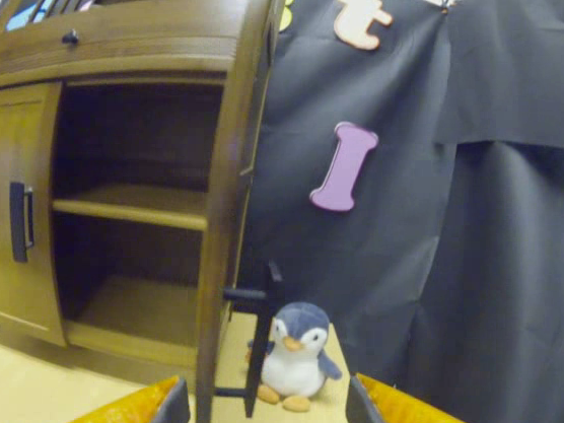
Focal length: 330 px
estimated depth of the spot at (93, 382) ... 18.7 inches.
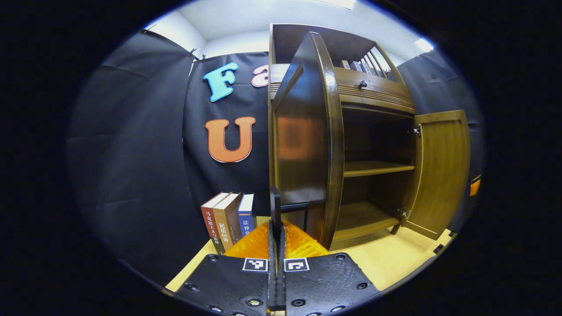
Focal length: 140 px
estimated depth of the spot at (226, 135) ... 31.2 inches.
